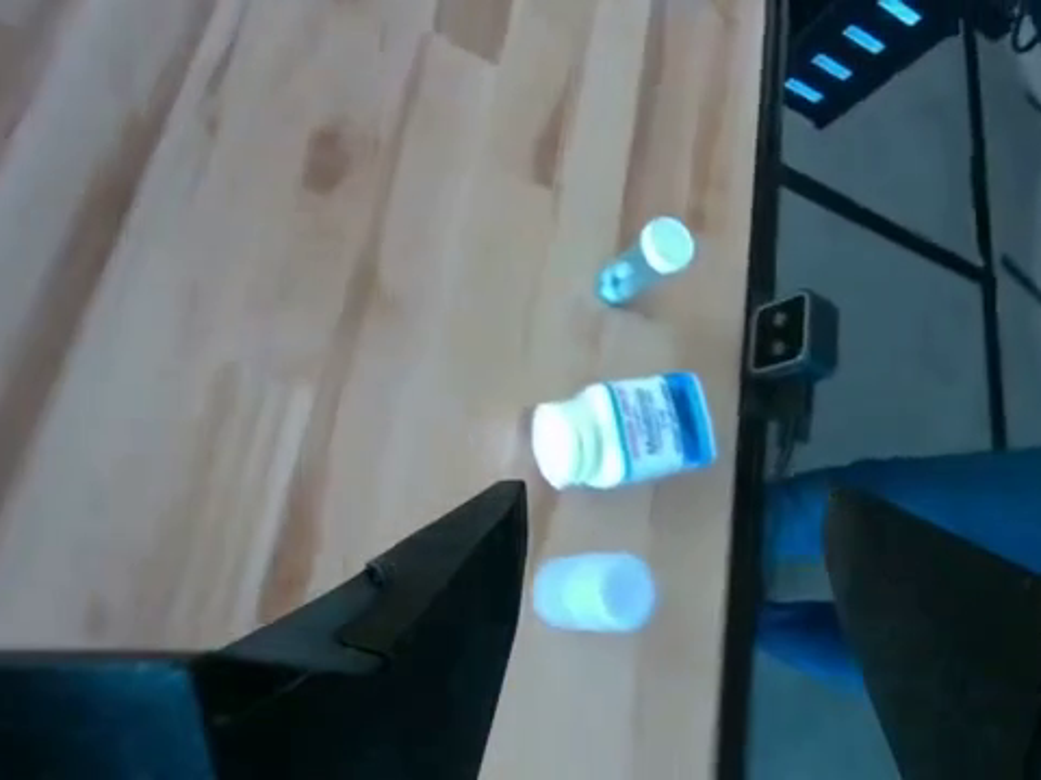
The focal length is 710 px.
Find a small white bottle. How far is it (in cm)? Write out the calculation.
Location: (623, 434)
Opposite edges: (535, 449), (707, 414)
Size in the image = √((707 - 535)² + (449 - 414)²) = 176 px
Real size ≈ 8.8 cm
Distance from the camera = focal length · real size / size in the image = 710 · 8.8 / 176 = 35.5 cm
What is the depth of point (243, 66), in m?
0.324
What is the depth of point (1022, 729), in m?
0.063
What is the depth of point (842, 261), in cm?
176.0
